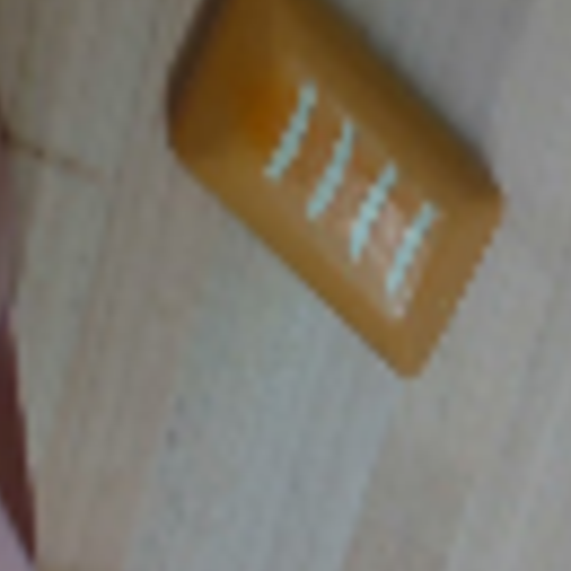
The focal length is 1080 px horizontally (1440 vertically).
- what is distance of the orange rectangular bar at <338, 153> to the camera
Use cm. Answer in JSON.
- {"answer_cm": 30.7}
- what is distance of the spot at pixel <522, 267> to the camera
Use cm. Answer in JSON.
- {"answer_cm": 33.7}
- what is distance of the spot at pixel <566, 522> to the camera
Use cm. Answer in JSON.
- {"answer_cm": 35.5}
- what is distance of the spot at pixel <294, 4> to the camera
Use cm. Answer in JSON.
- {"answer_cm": 30.6}
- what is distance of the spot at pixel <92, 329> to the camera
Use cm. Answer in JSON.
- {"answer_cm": 33.7}
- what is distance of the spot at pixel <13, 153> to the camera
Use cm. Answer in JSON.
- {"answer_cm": 32.5}
